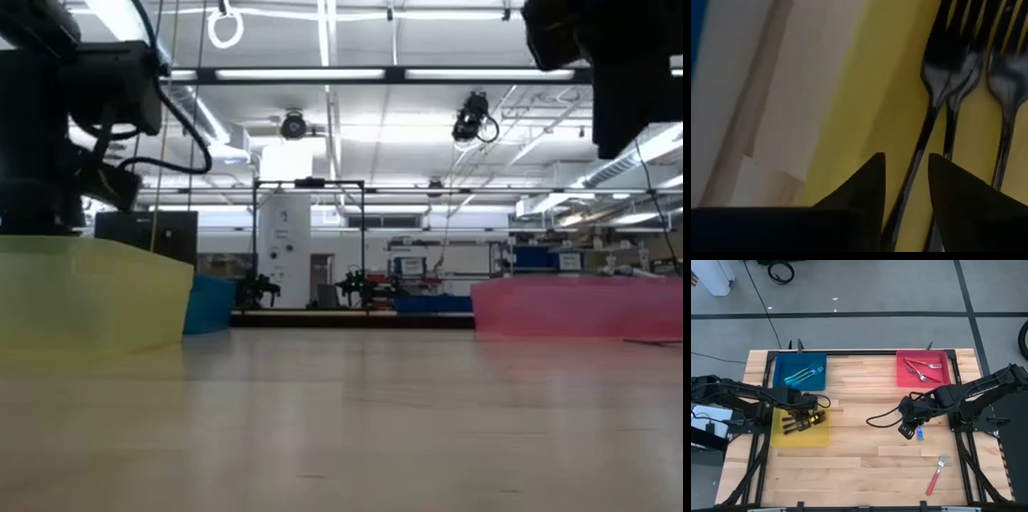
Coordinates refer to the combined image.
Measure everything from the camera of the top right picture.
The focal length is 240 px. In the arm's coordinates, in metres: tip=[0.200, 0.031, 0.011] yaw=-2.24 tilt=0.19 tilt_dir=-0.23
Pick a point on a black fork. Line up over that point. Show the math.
Black fork: at (907, 183)
Where the gripper would land: (912, 151)
Error right in the image ≈ -0.003 m
Error up in the image ≈ -0.020 m
Image right, in the arm's axes = (cos(yaw), sin(yaw)) = (cos(-2.24), sin(-2.24)) = (-0.620, -0.784)
Image up, in the arm's axes = (-sin(yaw), cos(yaw)) = (0.784, -0.620)
Move = error right × image right + error up × image up = -0.003 × (-0.620, -0.784) + (-0.020) × (0.784, -0.620) = (-0.014, 0.015) m
New position = tip + move = (0.200, 0.031) + (-0.014, 0.015) = (0.186, 0.046) m
Length of the move = √((-0.014)² + 0.015²) = 0.021 m
Lined up before moving (within 0.02 m)? 0.021 ≥ 0.02, so no
